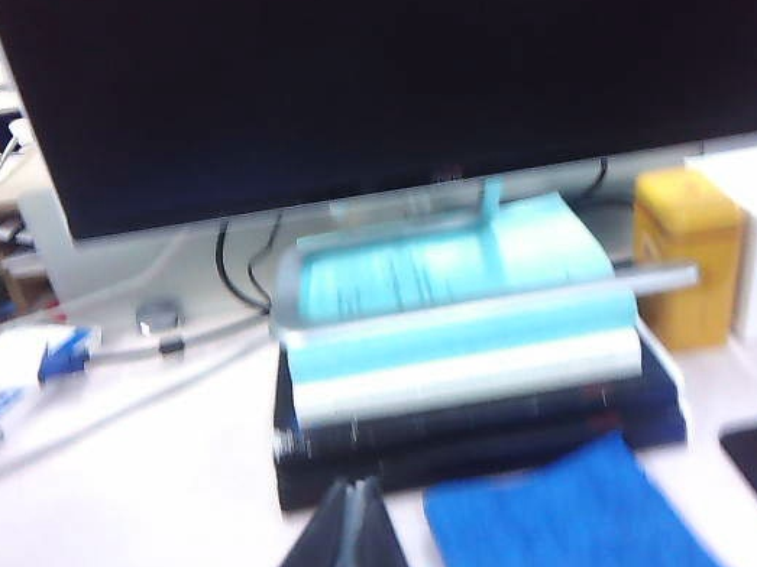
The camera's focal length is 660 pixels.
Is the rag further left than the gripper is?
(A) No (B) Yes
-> A
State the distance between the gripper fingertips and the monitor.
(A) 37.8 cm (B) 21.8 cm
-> A
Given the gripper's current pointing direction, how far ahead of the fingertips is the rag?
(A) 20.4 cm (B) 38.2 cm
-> A
